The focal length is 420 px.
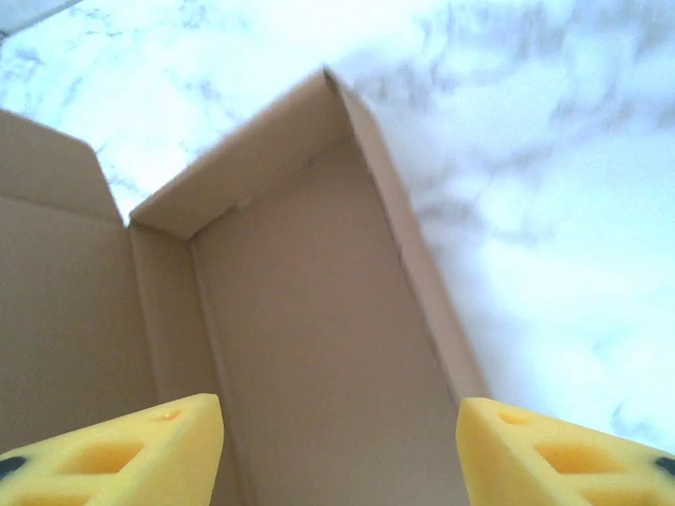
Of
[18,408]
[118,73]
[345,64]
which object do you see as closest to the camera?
[18,408]

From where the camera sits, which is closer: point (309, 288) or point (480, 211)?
point (480, 211)

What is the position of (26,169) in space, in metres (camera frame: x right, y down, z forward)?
(-0.159, -0.045, 0.210)

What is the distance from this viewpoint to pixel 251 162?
0.819 feet

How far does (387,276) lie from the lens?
22.5 centimetres

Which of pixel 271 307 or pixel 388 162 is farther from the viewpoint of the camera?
pixel 271 307

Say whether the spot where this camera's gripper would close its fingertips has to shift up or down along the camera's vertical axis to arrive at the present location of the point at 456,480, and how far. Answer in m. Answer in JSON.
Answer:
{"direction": "down", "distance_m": 0.069}

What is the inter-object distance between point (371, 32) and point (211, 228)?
0.550ft

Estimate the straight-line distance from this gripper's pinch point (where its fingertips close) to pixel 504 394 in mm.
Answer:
125

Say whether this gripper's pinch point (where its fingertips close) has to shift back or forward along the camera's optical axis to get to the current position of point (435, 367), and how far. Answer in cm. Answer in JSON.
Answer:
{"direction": "forward", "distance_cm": 11.3}

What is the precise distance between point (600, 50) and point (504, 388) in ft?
0.527

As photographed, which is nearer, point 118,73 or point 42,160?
point 42,160

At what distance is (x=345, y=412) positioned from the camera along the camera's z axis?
0.745ft

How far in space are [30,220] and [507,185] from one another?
9.19 inches

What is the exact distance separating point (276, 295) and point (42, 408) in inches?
5.07

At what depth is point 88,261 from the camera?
0.221 metres

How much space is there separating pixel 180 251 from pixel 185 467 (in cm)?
23.7

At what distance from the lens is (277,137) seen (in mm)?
236

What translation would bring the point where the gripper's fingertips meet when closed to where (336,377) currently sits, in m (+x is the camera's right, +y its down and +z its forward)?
(-0.001, 0.032, 0.139)

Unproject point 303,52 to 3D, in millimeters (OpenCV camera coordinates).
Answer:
(-23, -138, 278)

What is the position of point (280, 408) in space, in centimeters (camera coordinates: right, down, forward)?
(-3.4, 9.1, 24.8)

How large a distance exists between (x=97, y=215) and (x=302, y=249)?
120 millimetres

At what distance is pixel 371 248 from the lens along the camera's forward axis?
0.760 feet

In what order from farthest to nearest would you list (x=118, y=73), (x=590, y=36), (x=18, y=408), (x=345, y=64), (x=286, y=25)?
1. (x=118, y=73)
2. (x=286, y=25)
3. (x=345, y=64)
4. (x=590, y=36)
5. (x=18, y=408)

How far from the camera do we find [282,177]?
0.269m

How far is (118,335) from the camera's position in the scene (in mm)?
221

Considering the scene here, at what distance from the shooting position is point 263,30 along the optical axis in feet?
0.985
